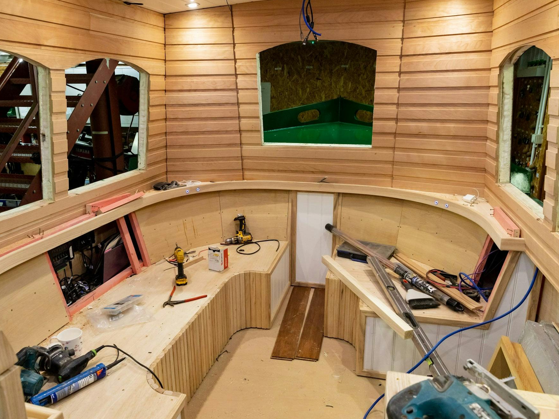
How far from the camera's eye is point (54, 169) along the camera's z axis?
3.02 m

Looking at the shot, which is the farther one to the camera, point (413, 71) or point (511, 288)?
point (413, 71)

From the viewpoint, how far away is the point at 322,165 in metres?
4.49

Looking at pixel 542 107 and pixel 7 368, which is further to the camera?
pixel 542 107

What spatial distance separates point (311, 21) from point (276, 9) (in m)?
0.38

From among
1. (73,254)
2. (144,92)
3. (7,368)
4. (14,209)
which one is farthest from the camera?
(144,92)

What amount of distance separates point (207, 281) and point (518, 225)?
2387mm

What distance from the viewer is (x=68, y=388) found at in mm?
2320

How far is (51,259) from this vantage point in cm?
314

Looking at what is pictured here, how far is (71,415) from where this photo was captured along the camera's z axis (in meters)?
2.22

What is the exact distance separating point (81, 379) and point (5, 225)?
3.57ft

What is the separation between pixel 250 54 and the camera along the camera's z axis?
4240 millimetres

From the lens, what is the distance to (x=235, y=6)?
4164 millimetres

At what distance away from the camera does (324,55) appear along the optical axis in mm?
6165

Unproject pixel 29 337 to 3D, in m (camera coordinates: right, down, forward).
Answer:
(-1.57, 0.81, 2.75)

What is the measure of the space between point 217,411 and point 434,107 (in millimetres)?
3035

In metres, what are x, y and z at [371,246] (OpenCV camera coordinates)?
(0.88, 0.36, 4.32)

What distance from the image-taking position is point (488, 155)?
3734mm

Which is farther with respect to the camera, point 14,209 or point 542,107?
point 542,107

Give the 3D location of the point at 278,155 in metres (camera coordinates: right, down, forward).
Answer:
(-0.01, -0.56, 4.55)

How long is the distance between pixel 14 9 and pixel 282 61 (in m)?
4.12

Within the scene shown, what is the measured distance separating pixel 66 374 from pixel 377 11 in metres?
3.65

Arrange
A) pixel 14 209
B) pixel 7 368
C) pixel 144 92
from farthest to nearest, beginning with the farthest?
pixel 144 92 > pixel 14 209 > pixel 7 368
